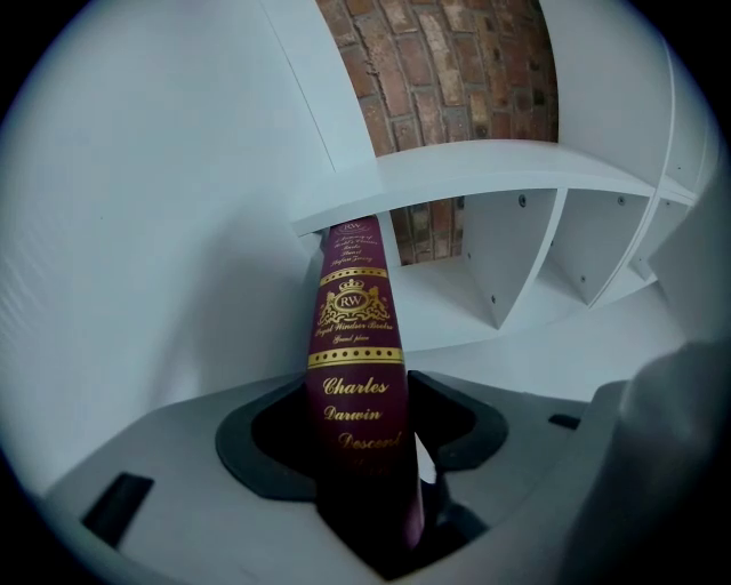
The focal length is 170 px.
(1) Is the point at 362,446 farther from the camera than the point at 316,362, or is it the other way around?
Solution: point at 316,362
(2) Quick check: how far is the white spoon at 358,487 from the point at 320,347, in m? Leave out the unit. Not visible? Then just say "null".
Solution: null
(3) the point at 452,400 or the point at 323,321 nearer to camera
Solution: point at 452,400
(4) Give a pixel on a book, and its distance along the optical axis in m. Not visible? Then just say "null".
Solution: 351,343, 0.074 metres
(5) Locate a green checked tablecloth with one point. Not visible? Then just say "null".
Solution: null
